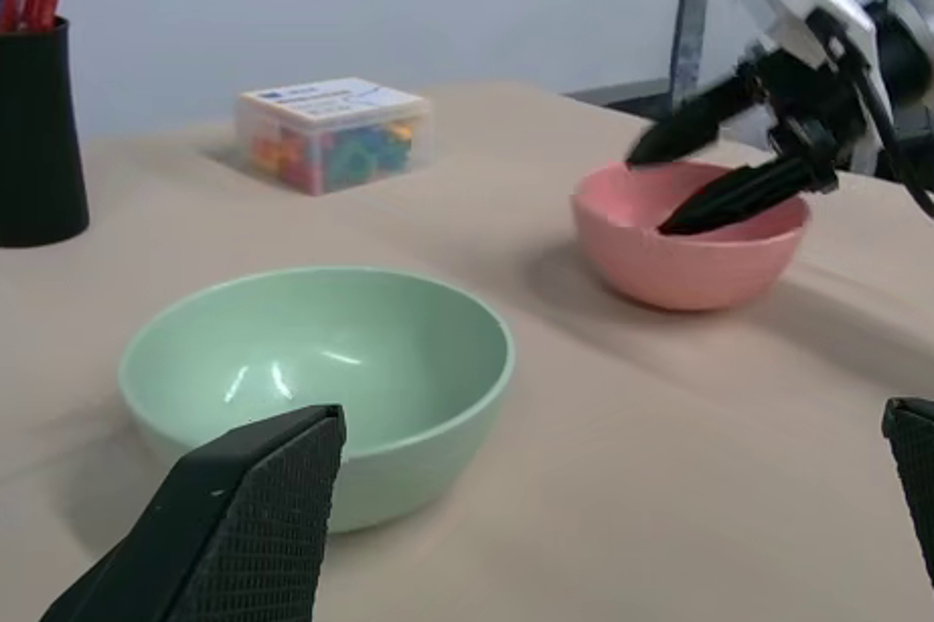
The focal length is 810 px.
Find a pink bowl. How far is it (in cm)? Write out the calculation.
Pixel: (683, 266)
Opposite edges: (578, 236), (803, 236)
Span in pixels = 803 − 578 = 225 px
Actual span ≈ 11.4 cm
Distance from the camera = focal length × actual span / span in pixels = 810 × 11.4 / 225 = 41.0 cm
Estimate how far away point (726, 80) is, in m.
0.421
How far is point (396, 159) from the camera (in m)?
0.628
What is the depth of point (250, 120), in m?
0.608
